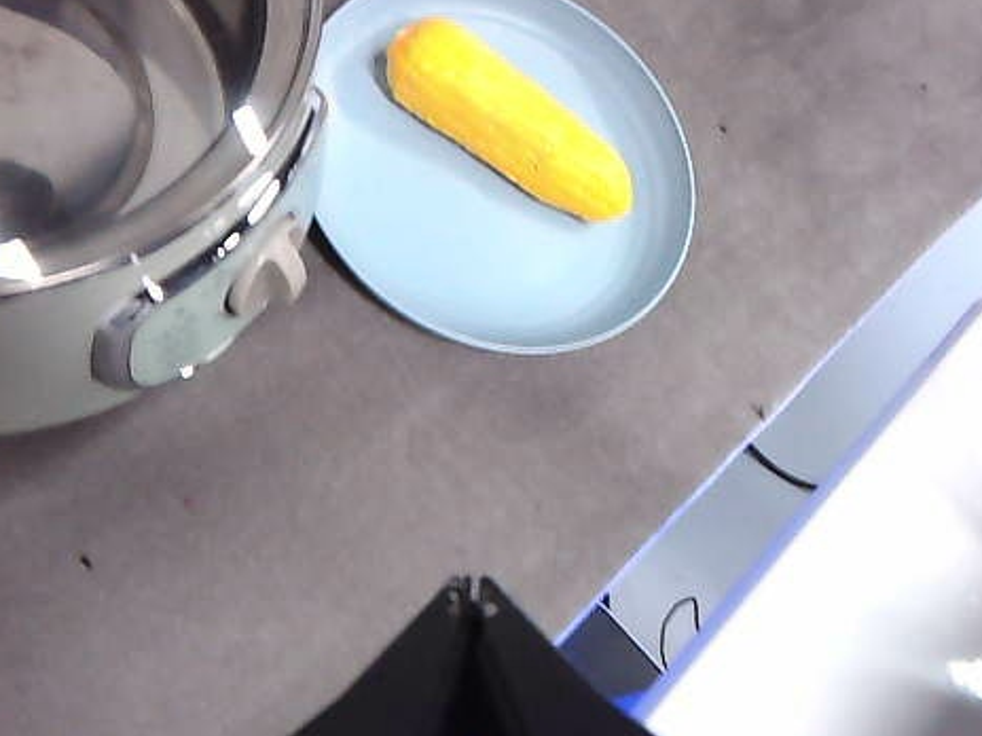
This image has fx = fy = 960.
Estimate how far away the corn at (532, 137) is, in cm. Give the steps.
Real span ≈ 13.8 cm
Opposite edges: (393, 38), (629, 206)
Span in the image = √((629 − 393)² + (206 − 38)²) = 290 px
Depth = focal length × real span ÷ span in the image = 960 × 13.8 ÷ 290 = 45.7 cm
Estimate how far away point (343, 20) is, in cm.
45.9
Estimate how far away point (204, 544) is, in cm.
38.5
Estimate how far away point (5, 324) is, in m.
0.273
